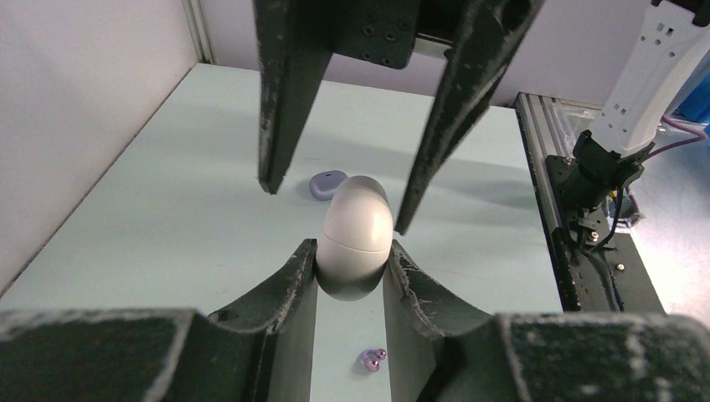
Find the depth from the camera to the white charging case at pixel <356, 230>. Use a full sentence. The range from the camera to the white charging case at pixel <356, 230> is 116 mm.
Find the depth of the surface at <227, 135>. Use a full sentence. The range from the camera to the surface at <227, 135> is 653 mm.
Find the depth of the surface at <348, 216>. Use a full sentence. The range from the camera to the surface at <348, 216> is 119 mm.
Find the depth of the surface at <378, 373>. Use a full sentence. The range from the camera to the surface at <378, 373> is 412 mm.
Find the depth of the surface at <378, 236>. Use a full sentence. The range from the camera to the surface at <378, 236> is 118 mm.
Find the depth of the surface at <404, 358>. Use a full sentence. The range from the camera to the surface at <404, 358> is 82 mm.
